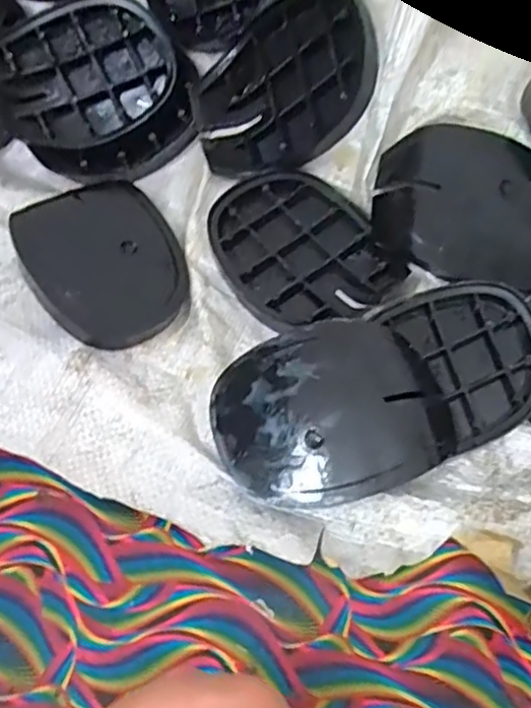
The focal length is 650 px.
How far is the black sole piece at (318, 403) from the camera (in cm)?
33.2
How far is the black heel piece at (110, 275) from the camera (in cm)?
37.8
